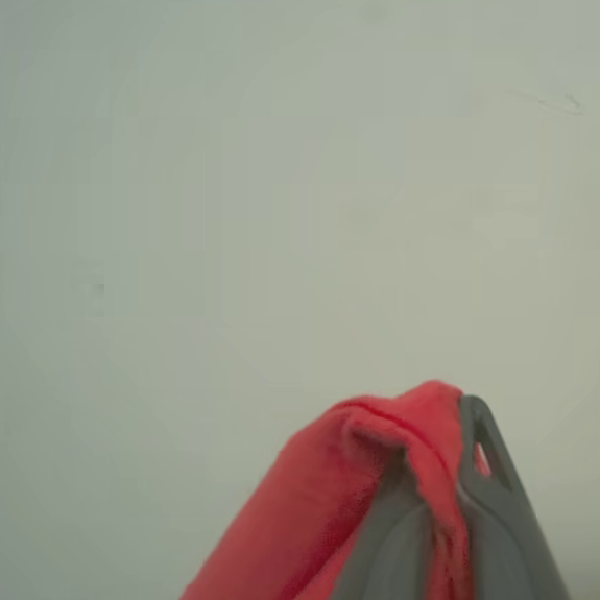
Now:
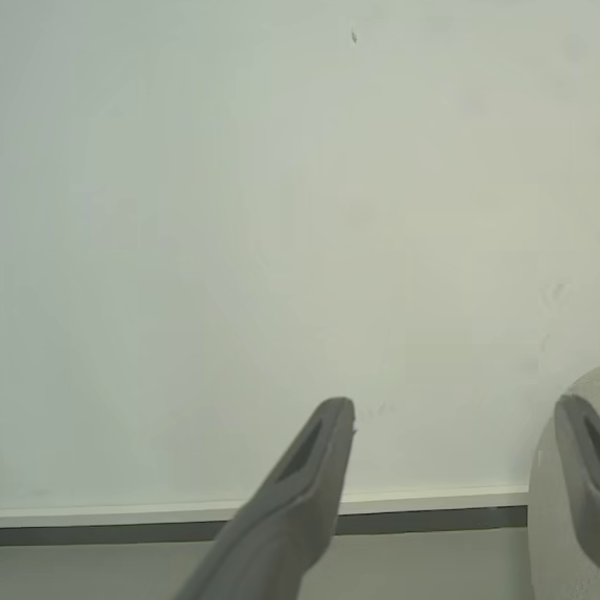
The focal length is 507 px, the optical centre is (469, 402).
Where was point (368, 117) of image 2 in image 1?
[143, 331]
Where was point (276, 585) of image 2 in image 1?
on the gripper
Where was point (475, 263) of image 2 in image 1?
[228, 466]
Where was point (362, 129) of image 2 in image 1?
[136, 339]
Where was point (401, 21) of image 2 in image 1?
[187, 266]
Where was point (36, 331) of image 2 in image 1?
out of view
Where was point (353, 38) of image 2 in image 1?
[140, 267]
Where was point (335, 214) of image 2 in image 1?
[95, 401]
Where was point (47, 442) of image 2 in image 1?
out of view
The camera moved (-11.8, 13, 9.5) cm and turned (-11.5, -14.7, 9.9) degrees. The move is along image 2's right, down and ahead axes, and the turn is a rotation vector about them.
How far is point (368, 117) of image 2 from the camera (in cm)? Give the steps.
Same point in image 1: (143, 331)
Lens distortion: small
With the camera's turn undone = (143, 331) rotated by (11.5, 14.7, -9.9) degrees = (281, 281)
Disparity in y = 281 - 117 = 164 px
Pixels from centre = 281 - 402 = -121 px
Depth = (focal length * move down - pixels from centre * move ahead) / disparity = (507 * 13 - (-121) * 9.5) / 164 = (6591 - (-1149.5)) / 164 = 7740.5 / 164 = 47.2 cm
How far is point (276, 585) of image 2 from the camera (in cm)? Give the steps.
Same point in image 1: it moves with the camera, so can't triangulate
Depth: about 7.6 cm
